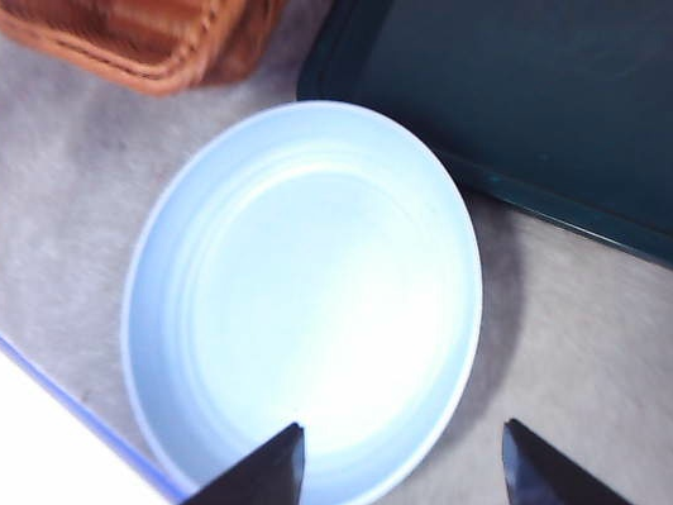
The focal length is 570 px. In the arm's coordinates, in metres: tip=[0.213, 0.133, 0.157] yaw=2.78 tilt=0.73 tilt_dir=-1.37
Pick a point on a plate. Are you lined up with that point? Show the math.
Plate: at (302, 291)
Spot straight below the gripper: (538, 439)
Offset right in the picture: about -0.118 m
Offset up in the picture: about 0.074 m
Picture right, in the arm's axes = (cos(yaw), sin(yaw)) = (cos(2.78), sin(2.78)) = (-0.935, 0.354)
Picture up, in the arm's axes = (-sin(yaw), cos(yaw)) = (-0.354, -0.935)
Move = offset right * picture right + offset up * picture up = -0.118 * (-0.935, 0.354) + 0.074 * (-0.354, -0.935) = (0.084, -0.111) m
Target = tip + move = (0.213, 0.133) + (0.084, -0.111) = (0.297, 0.022) m
Distance to move = sqrt(0.084^2 + (-0.111)^2) = 0.139 m
Lined up (within 0.02 m)? 0.139 >= 0.02, so no
